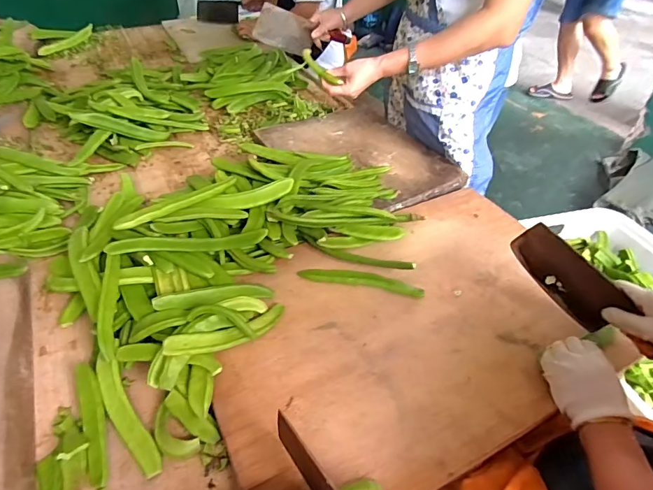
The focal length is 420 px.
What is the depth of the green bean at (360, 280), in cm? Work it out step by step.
Endpoints: (300, 271), (423, 291)
Actual size ≈ 21.0 cm
Size in the image = √((423 - 300)² + (291 - 271)²) = 125 px
Distance from the camera = focal length × actual size / size in the image = 420 × 21.0 / 125 = 70.6 cm
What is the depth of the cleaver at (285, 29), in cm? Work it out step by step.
Endpoints: (256, 19), (312, 41)
Actual size ≈ 15.7 cm
Size in the image = √((312 - 256)² + (41 - 19)²) = 60 px
Distance from the camera = focal length × actual size / size in the image = 420 × 15.7 / 60 = 109.9 cm
